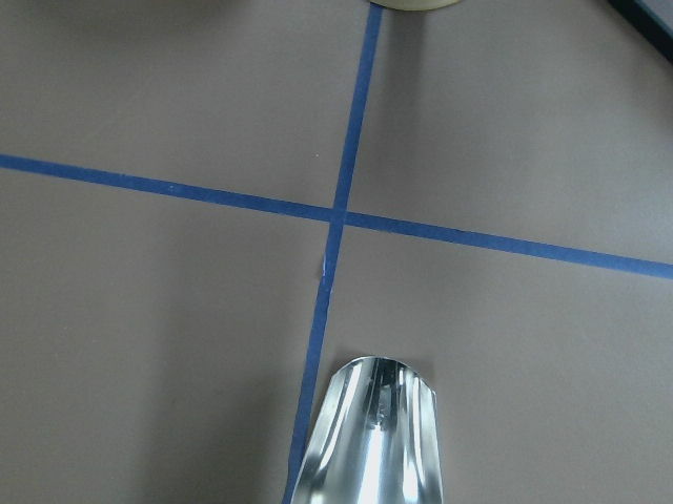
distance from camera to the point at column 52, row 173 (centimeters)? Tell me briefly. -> 36.0 cm from the camera.
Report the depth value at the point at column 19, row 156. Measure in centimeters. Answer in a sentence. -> It's about 36.1 cm away.
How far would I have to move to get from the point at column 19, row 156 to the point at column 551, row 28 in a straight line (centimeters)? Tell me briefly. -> Looks like 40.6 cm.
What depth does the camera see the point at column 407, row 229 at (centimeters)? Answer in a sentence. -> It's about 35.5 cm away.
